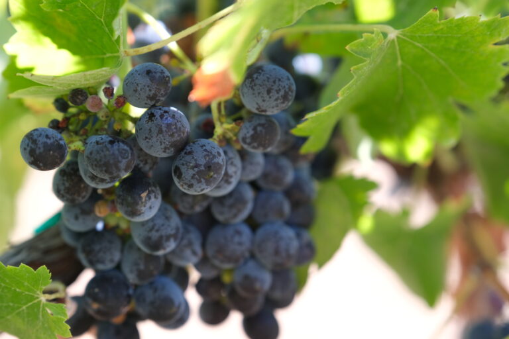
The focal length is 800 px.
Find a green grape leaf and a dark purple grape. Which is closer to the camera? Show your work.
Green grape leaf: pixel (415, 248), depth ≈ 33.1 cm
Dark purple grape: pixel (162, 131), depth ≈ 18.6 cm
Comparison: 18.6 < 33.1
Answer: dark purple grape
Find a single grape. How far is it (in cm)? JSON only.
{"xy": [267, 89], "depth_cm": 19.7}
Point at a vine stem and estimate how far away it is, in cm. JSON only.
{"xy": [333, 29], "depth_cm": 22.4}
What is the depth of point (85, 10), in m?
0.198
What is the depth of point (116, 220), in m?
0.218
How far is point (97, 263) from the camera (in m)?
0.218
